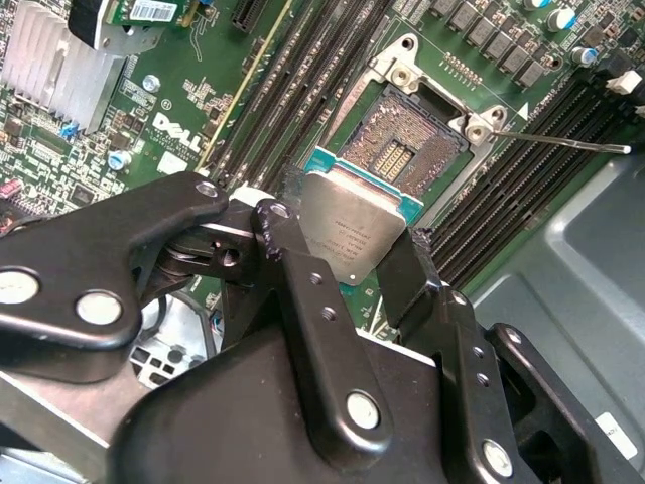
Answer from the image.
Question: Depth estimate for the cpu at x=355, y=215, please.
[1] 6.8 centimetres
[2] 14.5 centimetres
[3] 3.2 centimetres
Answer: 2

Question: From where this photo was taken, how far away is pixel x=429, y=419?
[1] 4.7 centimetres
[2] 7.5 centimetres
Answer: 2

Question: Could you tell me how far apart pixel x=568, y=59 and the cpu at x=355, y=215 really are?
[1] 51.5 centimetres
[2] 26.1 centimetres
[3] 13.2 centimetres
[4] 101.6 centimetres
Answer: 3

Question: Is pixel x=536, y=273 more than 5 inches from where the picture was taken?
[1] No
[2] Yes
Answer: 2

